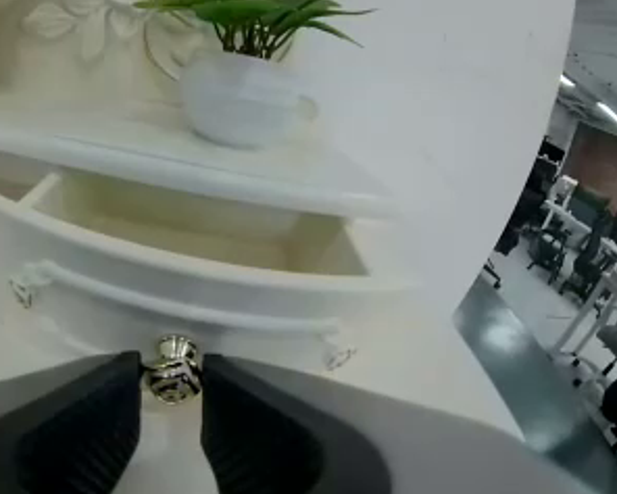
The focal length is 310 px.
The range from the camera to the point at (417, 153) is 314 mm.
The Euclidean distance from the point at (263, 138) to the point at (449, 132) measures 240 mm.
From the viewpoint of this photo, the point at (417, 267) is 402 mm away.
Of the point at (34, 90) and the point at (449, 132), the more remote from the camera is the point at (449, 132).
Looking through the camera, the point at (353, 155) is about 287 mm away.
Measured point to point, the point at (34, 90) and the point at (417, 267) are 439 mm apart.
